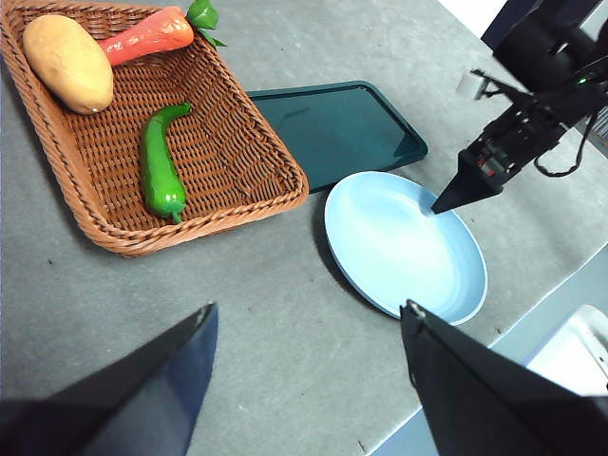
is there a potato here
Yes.
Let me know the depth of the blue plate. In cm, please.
It's about 49 centimeters away.
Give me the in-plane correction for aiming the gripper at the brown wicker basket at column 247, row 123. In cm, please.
Shift it 6 centimeters left and 2 centimeters up.
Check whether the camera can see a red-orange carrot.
Yes.
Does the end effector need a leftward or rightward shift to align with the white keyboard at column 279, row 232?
No white keyboard in view, so I can't say.
